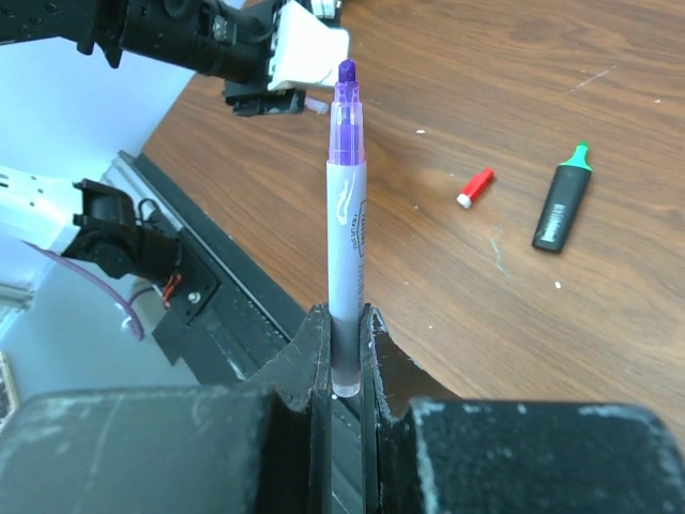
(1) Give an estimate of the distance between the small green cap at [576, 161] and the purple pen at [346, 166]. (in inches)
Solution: Estimated: 12.2 inches.
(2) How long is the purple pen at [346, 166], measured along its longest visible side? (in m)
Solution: 0.099 metres end to end.
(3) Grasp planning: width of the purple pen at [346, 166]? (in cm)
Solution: It's about 1.1 centimetres across.
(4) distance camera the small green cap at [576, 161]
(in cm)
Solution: Roughly 34.8 centimetres.
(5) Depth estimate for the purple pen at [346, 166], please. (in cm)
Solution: The depth is 11.1 centimetres.
